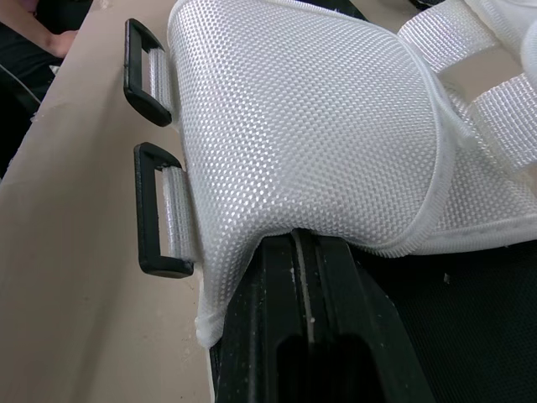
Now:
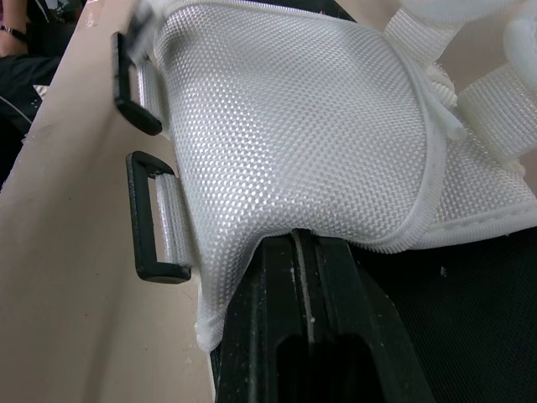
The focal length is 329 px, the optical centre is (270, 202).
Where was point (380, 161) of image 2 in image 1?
[389, 168]
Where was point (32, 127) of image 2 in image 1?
[41, 106]
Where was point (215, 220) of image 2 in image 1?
[220, 216]
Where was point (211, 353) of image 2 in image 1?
[210, 349]
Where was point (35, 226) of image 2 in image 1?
[40, 207]
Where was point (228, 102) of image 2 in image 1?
[240, 97]
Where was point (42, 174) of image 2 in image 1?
[49, 156]
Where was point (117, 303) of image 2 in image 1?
[119, 290]
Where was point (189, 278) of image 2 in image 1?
[191, 273]
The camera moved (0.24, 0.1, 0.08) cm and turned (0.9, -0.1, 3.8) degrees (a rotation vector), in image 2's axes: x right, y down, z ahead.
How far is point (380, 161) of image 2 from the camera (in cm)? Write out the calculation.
Match in image 1: (389, 168)
Lens distortion: small
With the camera's turn undone = (389, 168) rotated by (-0.9, 0.1, -3.8) degrees = (387, 165)
Parallax in x = 387 - 380 = 7 px, too small to triangulate
Estimated depth ≈ 8.3 cm
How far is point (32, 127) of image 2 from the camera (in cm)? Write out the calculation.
Match in image 1: (41, 106)
Lens distortion: small
With the camera's turn undone = (41, 106) rotated by (-0.9, 0.1, -3.8) degrees = (37, 127)
Parallax in x = 37 - 32 = 5 px, too small to triangulate
Estimated depth ≈ 20.8 cm
